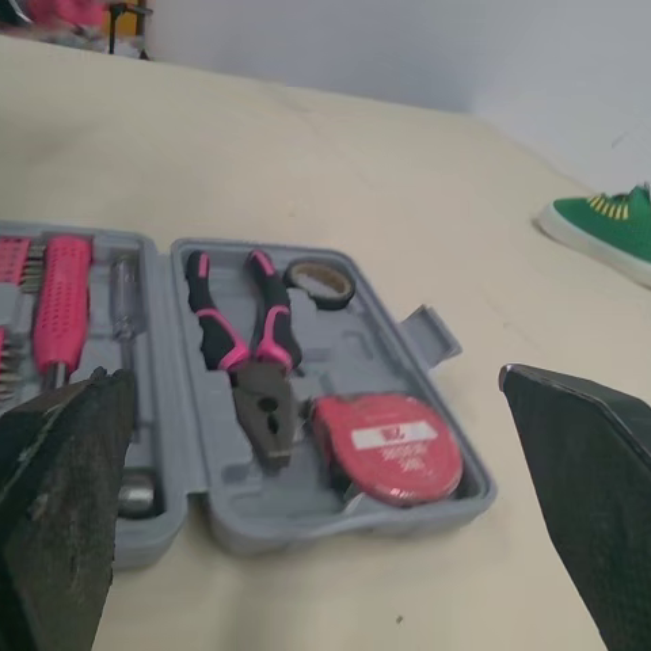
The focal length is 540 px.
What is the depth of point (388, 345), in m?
0.289
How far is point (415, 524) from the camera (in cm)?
20.2
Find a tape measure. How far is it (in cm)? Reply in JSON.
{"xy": [392, 446], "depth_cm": 21.9}
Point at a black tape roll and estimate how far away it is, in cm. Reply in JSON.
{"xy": [305, 274], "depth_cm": 33.9}
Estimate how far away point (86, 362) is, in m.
0.224
